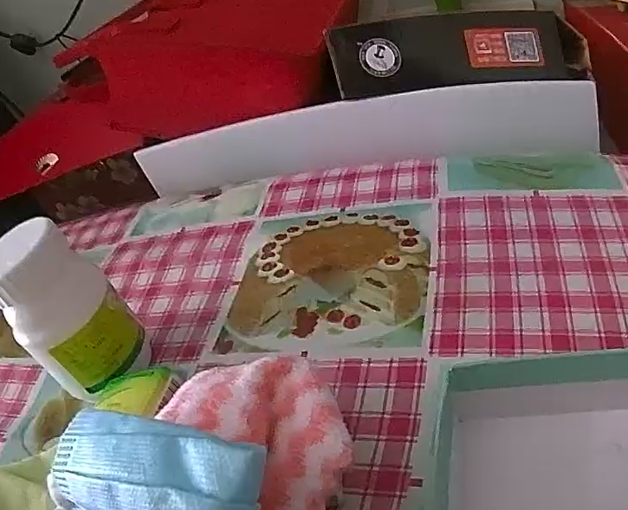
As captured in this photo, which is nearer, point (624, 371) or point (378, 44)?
point (624, 371)

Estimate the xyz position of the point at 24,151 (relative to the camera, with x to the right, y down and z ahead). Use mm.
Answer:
(-354, -154, 607)

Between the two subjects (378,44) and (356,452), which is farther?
(378,44)

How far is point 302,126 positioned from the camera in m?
0.43

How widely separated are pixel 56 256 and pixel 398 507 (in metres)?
0.19

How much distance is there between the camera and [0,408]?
11.75 inches

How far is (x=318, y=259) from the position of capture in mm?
314

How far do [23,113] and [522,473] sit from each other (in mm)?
932

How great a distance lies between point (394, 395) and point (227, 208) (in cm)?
21.6

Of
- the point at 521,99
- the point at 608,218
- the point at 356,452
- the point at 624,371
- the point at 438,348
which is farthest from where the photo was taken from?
the point at 521,99

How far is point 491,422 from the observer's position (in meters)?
0.19

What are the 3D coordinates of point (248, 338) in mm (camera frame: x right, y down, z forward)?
(-35, 45, 279)

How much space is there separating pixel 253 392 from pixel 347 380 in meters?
0.07

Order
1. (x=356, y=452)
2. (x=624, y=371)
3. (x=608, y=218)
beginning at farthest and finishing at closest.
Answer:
(x=608, y=218) → (x=356, y=452) → (x=624, y=371)

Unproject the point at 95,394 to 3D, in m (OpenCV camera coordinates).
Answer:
(-0.118, 0.073, 0.264)

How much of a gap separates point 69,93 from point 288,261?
0.47m

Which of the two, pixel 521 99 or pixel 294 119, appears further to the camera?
pixel 294 119

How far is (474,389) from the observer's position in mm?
189

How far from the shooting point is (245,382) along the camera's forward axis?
187 millimetres

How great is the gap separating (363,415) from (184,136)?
0.34m

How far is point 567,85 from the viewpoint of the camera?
353mm

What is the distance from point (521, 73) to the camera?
0.37 metres

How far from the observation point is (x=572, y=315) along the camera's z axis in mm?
229
